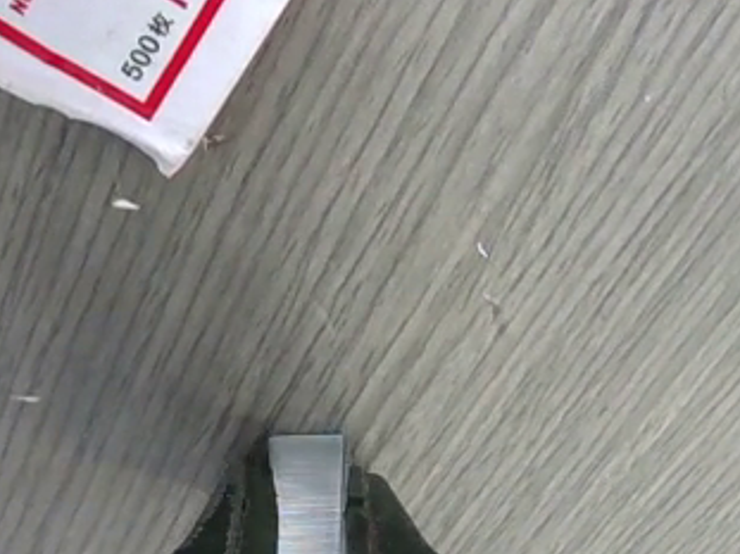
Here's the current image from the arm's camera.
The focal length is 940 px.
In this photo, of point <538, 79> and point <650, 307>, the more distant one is point <650, 307>.
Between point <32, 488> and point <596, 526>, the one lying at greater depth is point <596, 526>.
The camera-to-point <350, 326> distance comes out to 138 mm.
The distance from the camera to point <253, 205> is 126 mm.
